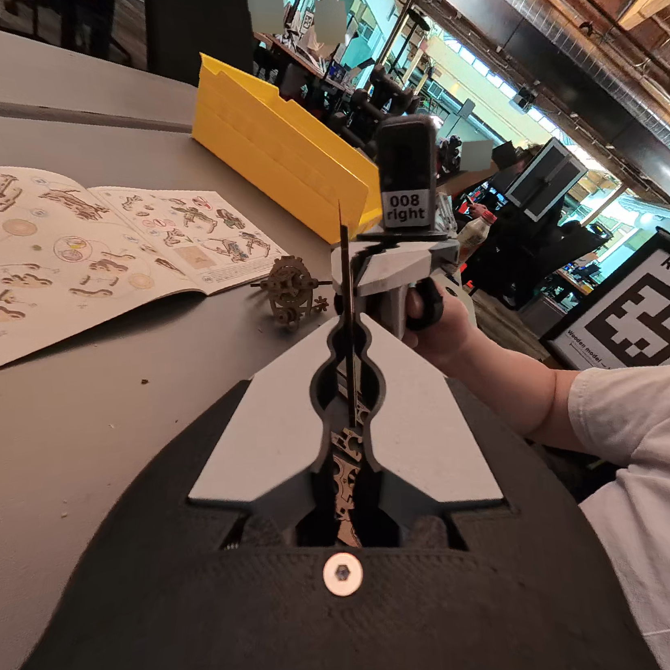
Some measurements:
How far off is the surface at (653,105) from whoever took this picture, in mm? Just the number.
4235

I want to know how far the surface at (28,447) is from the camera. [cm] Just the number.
15.3

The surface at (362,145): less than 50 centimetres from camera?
No

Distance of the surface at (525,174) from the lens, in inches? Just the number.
64.3

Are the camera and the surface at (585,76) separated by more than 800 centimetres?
No

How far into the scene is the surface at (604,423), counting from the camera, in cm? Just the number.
32.7

